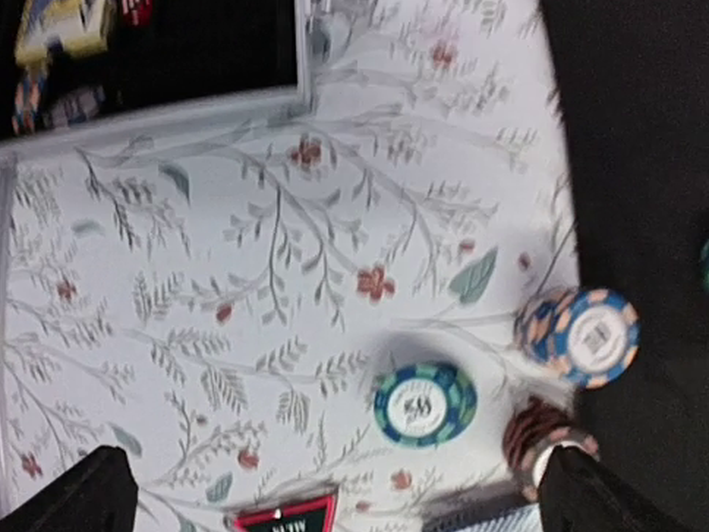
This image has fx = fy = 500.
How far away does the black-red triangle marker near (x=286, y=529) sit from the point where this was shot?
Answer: 24.4cm
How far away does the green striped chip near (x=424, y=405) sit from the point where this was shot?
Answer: 22.3cm
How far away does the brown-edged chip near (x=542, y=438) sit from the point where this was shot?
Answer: 20.9cm
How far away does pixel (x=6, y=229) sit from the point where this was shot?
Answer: 26.7cm
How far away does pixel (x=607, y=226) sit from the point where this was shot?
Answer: 23.8cm
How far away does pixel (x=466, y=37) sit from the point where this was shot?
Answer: 24.9cm
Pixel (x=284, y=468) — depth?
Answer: 25.0cm
